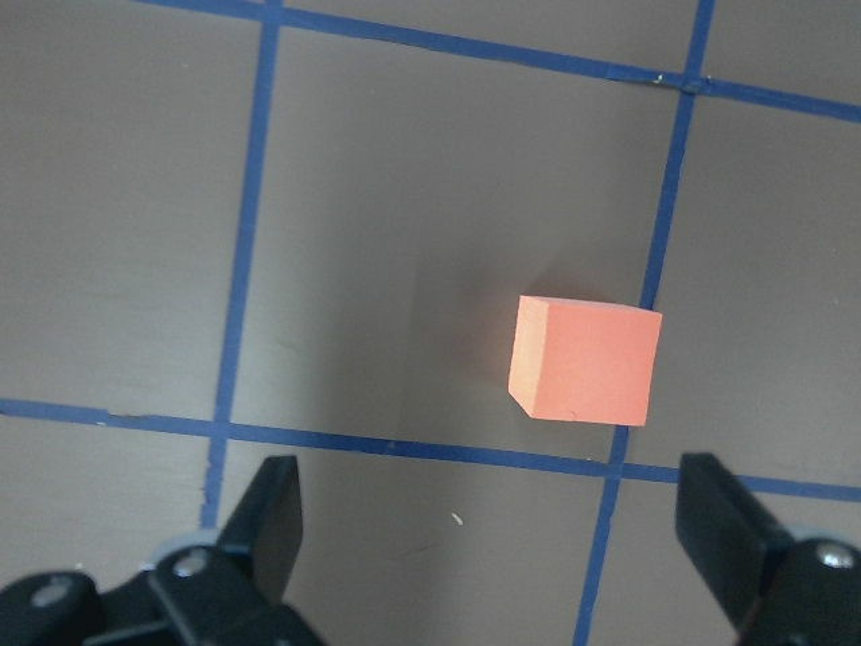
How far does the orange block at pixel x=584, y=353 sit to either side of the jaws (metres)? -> 0.058 metres right
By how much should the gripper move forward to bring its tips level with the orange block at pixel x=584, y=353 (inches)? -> approximately 6.6 inches
